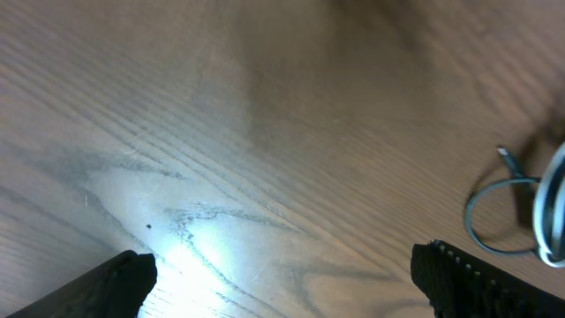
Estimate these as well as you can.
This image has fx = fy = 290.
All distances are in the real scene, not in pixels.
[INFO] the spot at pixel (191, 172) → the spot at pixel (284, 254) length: 0.108 m
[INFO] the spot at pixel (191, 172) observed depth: 0.232 m
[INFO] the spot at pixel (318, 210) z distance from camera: 0.251 m
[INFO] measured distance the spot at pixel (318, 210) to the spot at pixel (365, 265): 0.073 m
